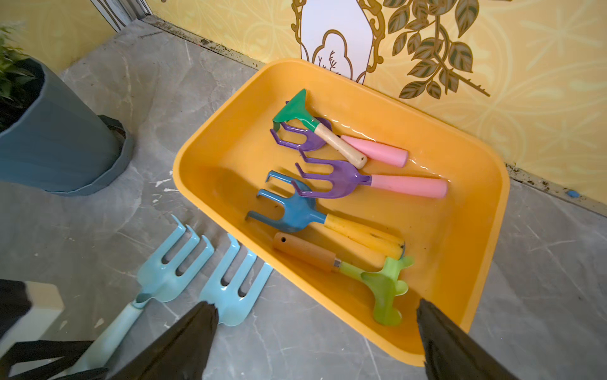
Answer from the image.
What distance is the glossy orange storage box at (230,137) from the robot's fingertips? Give it in meters. Tell me briefly.
roughly 0.287 m

